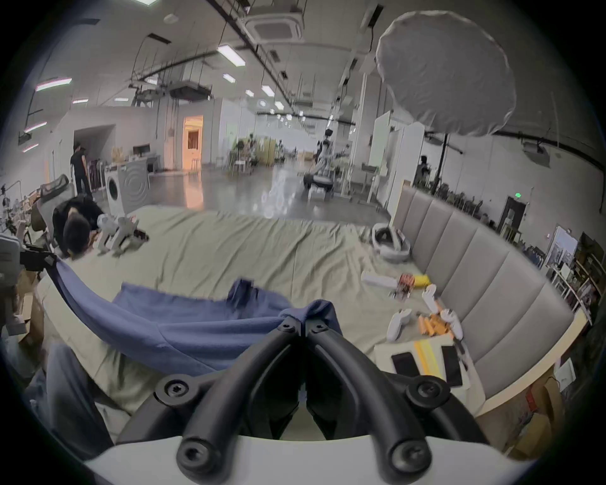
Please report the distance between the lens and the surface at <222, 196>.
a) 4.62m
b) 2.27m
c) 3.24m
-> c)
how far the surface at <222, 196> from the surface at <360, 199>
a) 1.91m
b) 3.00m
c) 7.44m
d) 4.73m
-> b)
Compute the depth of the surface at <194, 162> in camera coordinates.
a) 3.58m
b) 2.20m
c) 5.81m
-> c)
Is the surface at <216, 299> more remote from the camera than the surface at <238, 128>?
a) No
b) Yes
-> a)
